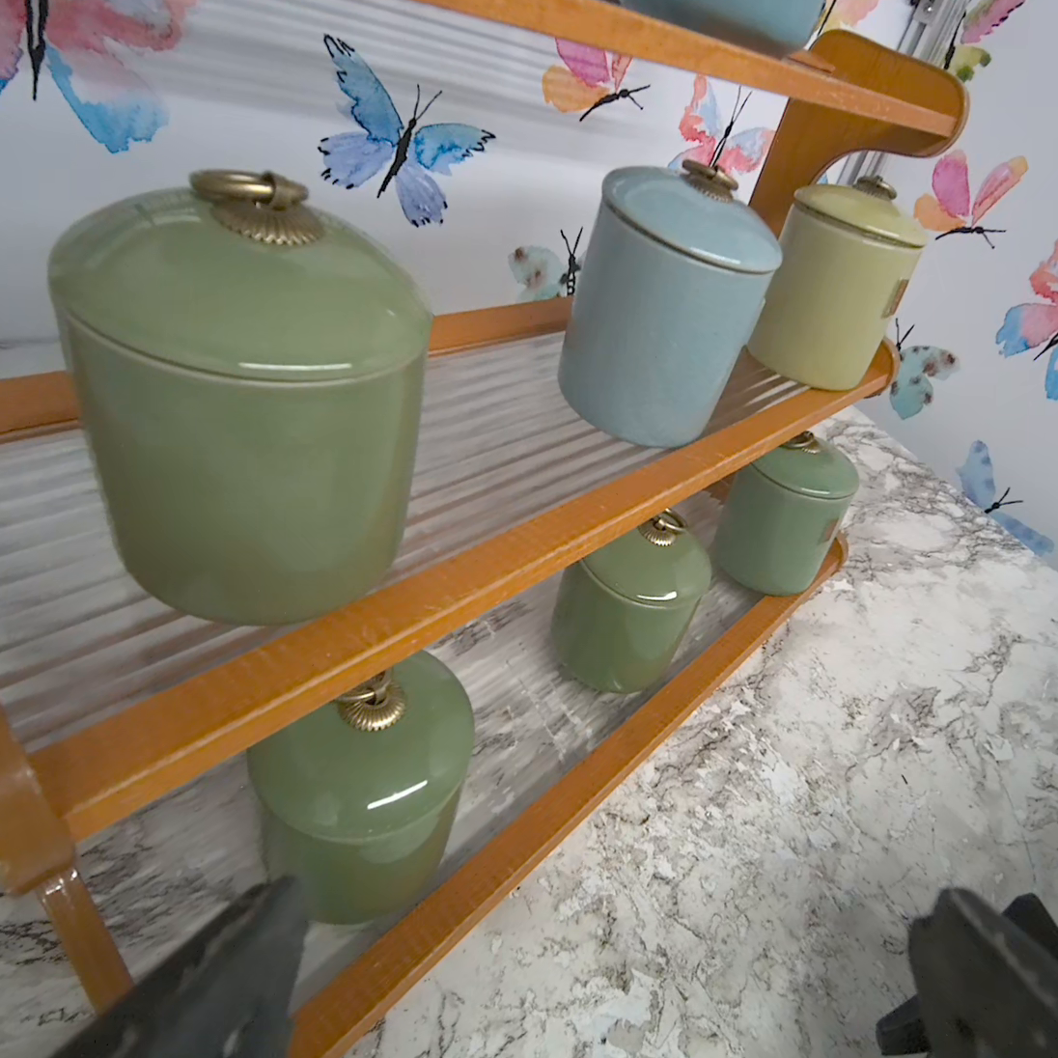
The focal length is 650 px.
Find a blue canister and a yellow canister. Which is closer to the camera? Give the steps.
Blue canister: pixel (682, 260), depth ≈ 24.2 cm
Yellow canister: pixel (855, 244), depth ≈ 34.4 cm
Compare the depths: 24.2 < 34.4
Closer: blue canister
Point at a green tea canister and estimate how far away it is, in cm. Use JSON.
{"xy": [791, 493], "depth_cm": 40.2}
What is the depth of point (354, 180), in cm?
50.5
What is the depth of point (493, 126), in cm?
54.0
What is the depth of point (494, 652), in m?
0.379
